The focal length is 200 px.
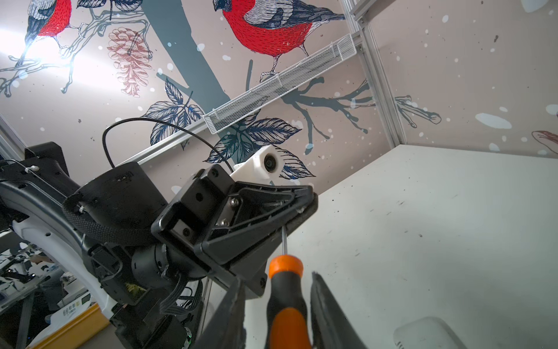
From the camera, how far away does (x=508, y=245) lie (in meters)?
0.260

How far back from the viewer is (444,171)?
441 millimetres

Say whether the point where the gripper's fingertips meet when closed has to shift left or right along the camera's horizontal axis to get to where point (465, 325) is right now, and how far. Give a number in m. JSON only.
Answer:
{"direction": "right", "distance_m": 0.209}

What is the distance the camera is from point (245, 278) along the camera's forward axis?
5.70 inches

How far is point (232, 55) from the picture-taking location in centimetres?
59.4

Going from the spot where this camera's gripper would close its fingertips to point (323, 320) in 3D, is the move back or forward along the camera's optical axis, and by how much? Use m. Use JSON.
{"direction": "back", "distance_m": 0.026}

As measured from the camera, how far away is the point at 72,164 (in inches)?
22.58

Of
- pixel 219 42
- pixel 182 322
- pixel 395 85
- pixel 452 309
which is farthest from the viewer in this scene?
pixel 395 85

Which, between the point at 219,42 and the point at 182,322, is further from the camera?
the point at 219,42

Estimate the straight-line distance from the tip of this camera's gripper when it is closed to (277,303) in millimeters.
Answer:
12

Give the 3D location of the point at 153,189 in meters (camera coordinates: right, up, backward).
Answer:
(-0.130, -0.018, -0.203)

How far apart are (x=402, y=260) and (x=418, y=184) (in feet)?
0.690

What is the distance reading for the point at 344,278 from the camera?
0.340 m

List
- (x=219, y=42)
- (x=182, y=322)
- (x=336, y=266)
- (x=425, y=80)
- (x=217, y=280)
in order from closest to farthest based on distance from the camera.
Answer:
(x=217, y=280) → (x=336, y=266) → (x=182, y=322) → (x=425, y=80) → (x=219, y=42)

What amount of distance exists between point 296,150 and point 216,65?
350mm

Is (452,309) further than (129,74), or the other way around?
(129,74)

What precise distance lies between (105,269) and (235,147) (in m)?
0.470

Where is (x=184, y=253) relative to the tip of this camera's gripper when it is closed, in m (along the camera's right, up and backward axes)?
(-0.067, -0.006, -0.048)

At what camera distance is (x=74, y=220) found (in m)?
0.167

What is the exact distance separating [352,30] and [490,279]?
2.181 ft

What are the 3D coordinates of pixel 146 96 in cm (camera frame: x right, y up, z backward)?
(-38.8, 20.5, -57.6)

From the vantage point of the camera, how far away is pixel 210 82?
1.959 ft

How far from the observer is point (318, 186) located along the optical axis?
71.1cm

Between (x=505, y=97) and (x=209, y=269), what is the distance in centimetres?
60.3

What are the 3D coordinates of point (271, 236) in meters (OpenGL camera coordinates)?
(-0.005, -0.042, -0.134)

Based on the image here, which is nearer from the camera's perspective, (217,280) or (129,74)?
(217,280)

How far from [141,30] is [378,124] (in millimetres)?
788
